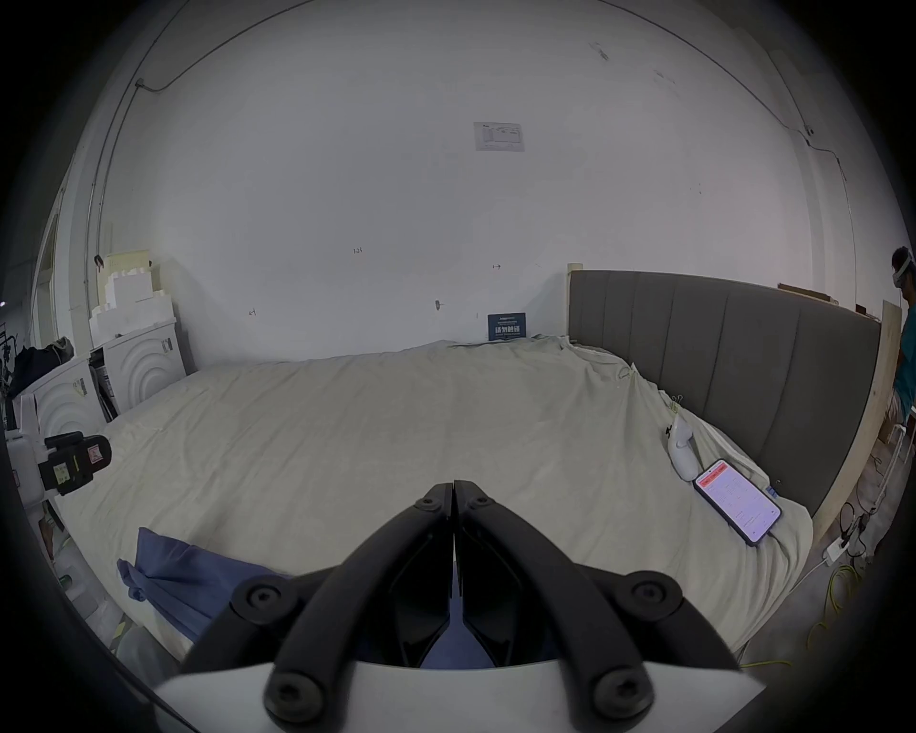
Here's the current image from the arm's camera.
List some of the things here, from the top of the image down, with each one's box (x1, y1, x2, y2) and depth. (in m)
white paper notice: [474, 123, 524, 151], 0.934 m
dark blue sign: [488, 313, 526, 341], 1.232 m
white handheld device: [667, 412, 700, 482], 0.326 m

